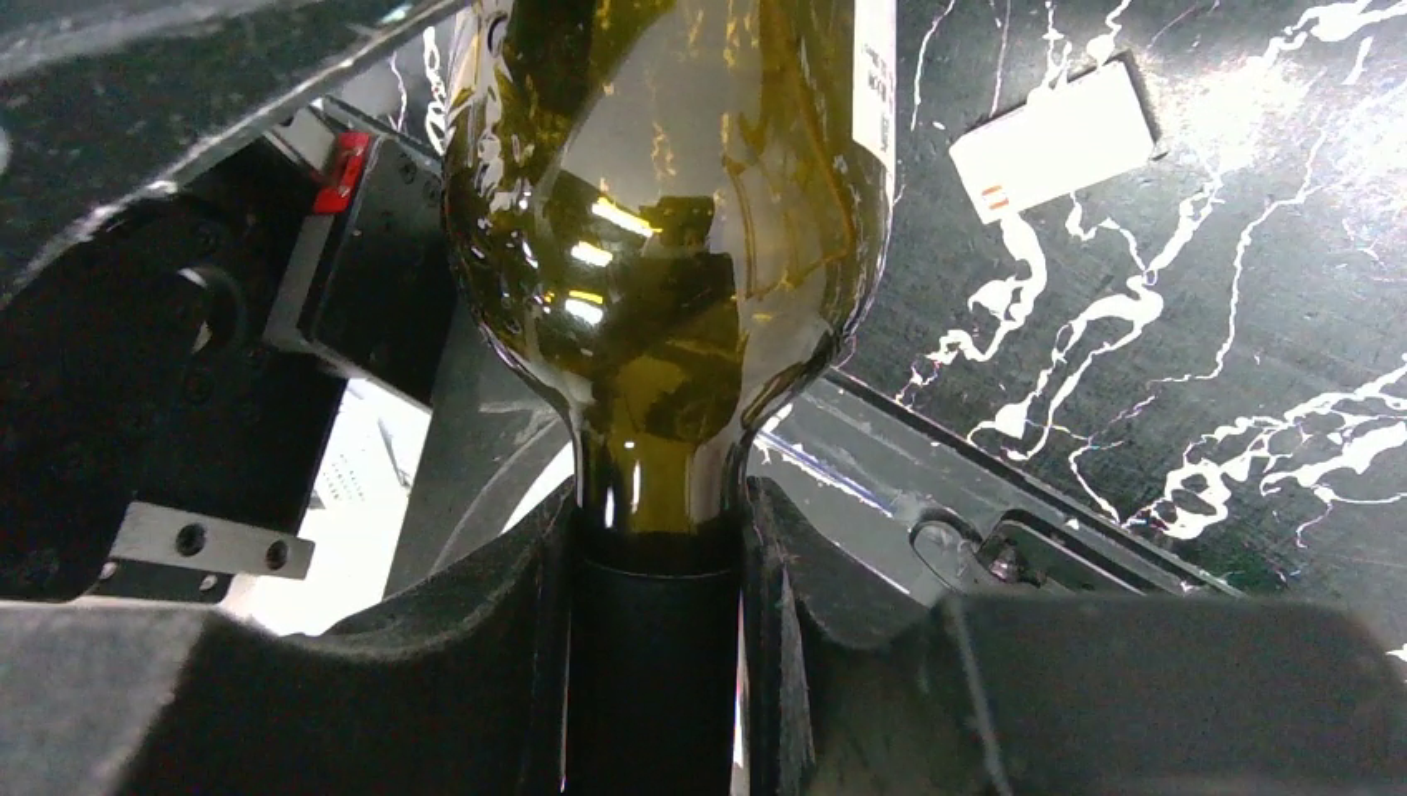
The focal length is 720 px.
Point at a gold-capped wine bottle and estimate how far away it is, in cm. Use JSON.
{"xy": [671, 153], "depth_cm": 9.1}
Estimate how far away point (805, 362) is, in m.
0.109
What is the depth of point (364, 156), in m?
0.151
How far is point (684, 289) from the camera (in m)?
0.094
